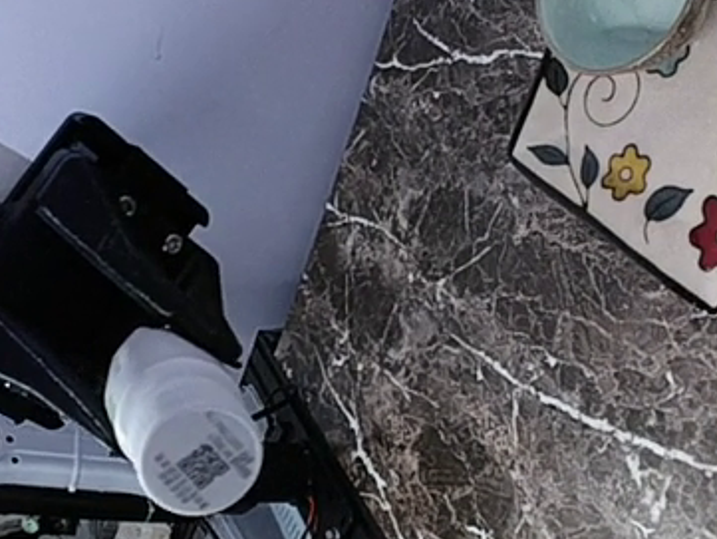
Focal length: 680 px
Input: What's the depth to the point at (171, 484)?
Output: Approximately 12.3 cm.
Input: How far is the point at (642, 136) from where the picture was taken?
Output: Approximately 38.8 cm.
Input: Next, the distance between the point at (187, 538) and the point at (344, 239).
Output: Approximately 55.7 cm.
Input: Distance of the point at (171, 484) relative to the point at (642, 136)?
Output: Approximately 35.9 cm.
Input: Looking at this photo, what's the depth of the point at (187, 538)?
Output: Approximately 95.2 cm.
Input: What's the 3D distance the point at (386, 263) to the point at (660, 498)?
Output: Approximately 34.2 cm.
